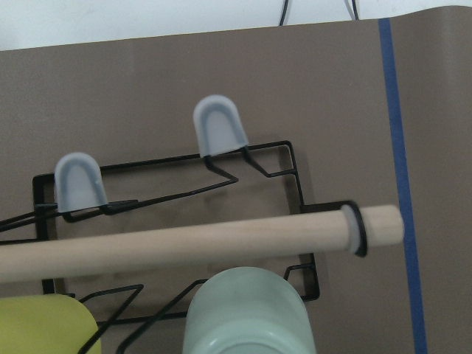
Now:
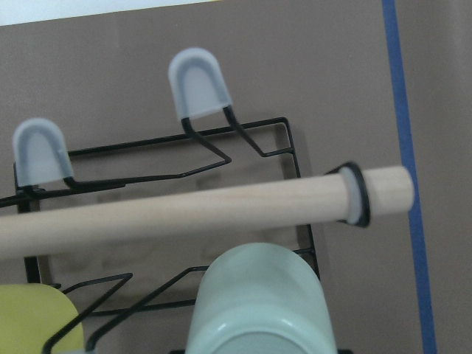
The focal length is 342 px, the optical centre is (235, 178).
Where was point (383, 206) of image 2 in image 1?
[378, 239]
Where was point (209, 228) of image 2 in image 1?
[230, 255]
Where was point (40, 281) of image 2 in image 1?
[54, 290]
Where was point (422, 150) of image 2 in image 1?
[416, 172]
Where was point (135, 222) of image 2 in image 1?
[167, 249]
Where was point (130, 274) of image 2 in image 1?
[142, 285]
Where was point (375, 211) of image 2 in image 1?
[371, 243]
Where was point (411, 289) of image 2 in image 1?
[404, 303]
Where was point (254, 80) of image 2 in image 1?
[259, 104]
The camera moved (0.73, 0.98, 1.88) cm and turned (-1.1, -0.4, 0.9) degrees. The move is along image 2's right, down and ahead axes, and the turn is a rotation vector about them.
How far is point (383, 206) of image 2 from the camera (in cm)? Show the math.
In image 1: (378, 239)
Lens distortion: small
Without the rotation = (378, 239) rotated by (1.1, 0.4, -0.9) degrees = (381, 230)
Shift in y = 230 − 206 = 24 px
Pixels from centre = 230 − 178 = 52 px
Depth = (focal length × move down − pixels from centre × move ahead) / shift = (342 × 0.98 − 52 × 1.88) / 24 = (335.16 − 97.76) / 24 = 237.4 / 24 = 9.9 cm
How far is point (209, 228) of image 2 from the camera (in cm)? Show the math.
In image 1: (230, 255)
Lens distortion: small
Without the rotation = (230, 255) rotated by (1.1, 0.4, -0.9) degrees = (234, 248)
Shift in x = 234 − 209 = 25 px
Pixels from centre = 234 − 235 = -1 px
Depth = (focal length × move right − pixels from centre × move ahead) / shift = (342 × 0.73 − (-1) × 1.88) / 25 = (249.66 − (-1.88)) / 25 = 251.54 / 25 = 10.1 cm
